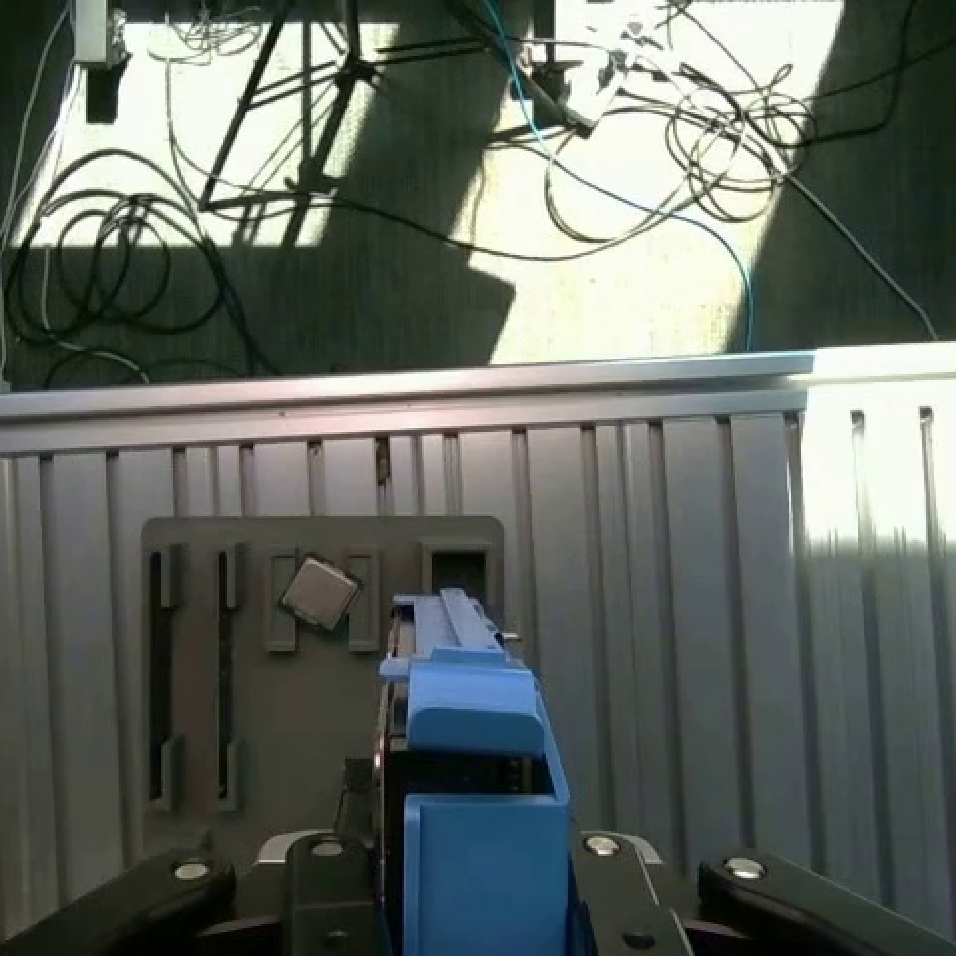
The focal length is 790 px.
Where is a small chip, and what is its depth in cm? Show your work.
Position in the image: (321, 588)
Edges: (303, 622), (335, 567)
Span in the image = √((335 - 303)² + (622 - 567)²) = 64 px
Physical span ≈ 3.5 cm
Depth = focal length · physical span / span in the image = 790 · 3.5 / 64 = 43.2 cm
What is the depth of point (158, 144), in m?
1.322
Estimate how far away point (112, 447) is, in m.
0.462
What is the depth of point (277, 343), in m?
1.312
